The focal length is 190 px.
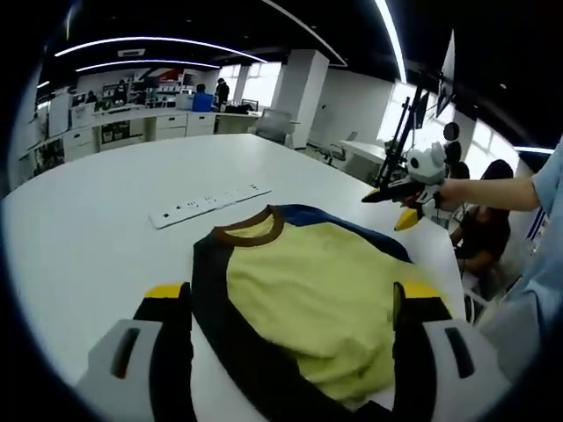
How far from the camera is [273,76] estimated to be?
457.6 cm

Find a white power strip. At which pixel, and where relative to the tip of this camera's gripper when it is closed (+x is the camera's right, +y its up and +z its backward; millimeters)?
(207, 204), offset (-164, 54, -221)

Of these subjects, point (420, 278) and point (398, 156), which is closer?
point (420, 278)

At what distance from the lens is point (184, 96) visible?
1.942 meters

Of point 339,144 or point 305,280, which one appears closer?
point 305,280

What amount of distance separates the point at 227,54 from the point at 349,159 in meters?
5.498

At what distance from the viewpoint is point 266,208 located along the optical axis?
377 mm

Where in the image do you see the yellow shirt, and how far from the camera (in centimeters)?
(308,299), 21.5 centimeters

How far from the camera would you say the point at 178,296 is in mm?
77

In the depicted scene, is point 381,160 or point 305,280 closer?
point 305,280

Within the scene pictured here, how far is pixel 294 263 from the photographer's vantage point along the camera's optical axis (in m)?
0.268

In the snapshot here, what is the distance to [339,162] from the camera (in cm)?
288.4

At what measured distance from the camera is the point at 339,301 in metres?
0.221

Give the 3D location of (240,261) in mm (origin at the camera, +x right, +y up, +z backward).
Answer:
(-69, -76, -242)

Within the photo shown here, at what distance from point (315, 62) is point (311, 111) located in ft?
4.177

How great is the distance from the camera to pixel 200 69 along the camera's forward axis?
4.964 meters

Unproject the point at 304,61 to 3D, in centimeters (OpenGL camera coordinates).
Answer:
(33.5, 334.5, -333.8)

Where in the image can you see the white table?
[106,255]

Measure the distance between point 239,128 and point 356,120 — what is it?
317.3cm

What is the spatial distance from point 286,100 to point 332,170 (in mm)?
3914
